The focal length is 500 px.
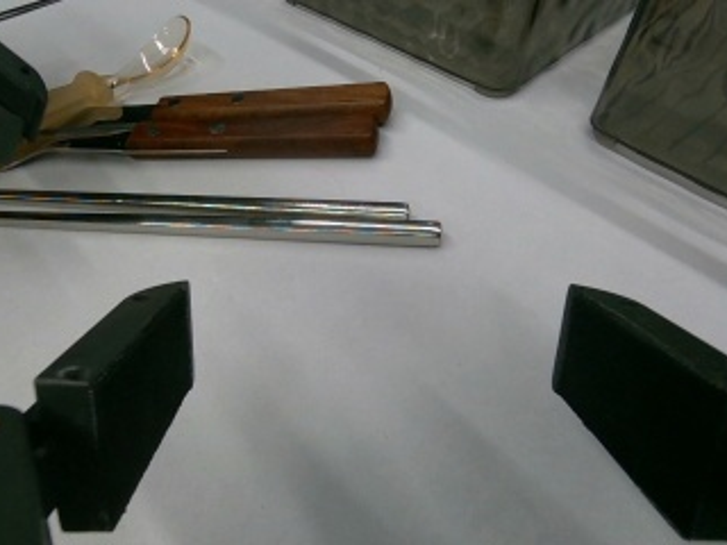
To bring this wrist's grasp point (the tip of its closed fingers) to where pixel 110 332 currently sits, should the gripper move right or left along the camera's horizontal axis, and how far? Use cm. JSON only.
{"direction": "left", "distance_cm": 3.4}

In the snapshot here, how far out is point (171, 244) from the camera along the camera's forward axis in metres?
0.166

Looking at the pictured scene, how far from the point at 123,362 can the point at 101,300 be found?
10.8 cm

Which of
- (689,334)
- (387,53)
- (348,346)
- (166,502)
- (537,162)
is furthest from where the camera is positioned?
(387,53)

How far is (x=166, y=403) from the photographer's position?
0.245 feet

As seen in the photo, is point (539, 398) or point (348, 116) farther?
point (348, 116)

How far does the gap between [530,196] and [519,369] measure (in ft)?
0.218

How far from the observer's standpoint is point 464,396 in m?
0.131

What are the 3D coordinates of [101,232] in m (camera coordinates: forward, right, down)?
(0.170, -0.094, -0.014)

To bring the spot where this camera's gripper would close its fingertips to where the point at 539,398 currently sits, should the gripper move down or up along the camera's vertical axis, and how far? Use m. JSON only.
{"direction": "down", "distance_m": 0.026}

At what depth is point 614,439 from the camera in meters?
0.085

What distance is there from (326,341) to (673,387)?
0.288 ft

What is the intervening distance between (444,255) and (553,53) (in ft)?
0.380

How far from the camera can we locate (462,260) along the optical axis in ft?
0.518

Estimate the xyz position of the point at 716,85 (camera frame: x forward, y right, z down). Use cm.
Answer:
(15.1, 10.2, -5.4)

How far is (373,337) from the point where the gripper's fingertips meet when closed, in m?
0.032

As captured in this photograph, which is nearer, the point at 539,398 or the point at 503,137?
the point at 539,398

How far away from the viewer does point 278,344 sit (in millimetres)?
141

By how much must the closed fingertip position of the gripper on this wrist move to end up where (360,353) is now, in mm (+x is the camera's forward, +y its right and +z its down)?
(26, -1, 16)

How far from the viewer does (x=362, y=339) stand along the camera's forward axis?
0.142 meters

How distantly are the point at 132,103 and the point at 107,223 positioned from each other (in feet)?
0.254

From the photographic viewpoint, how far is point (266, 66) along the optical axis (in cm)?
22.9

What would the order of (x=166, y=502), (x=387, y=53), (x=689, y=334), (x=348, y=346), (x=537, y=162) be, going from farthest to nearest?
1. (x=387, y=53)
2. (x=537, y=162)
3. (x=348, y=346)
4. (x=166, y=502)
5. (x=689, y=334)

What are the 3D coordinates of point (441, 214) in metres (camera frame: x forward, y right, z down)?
(0.170, 0.026, -0.020)

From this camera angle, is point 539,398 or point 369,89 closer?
point 539,398

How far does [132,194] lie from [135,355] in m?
0.135

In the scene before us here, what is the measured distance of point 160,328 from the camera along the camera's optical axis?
0.068 m
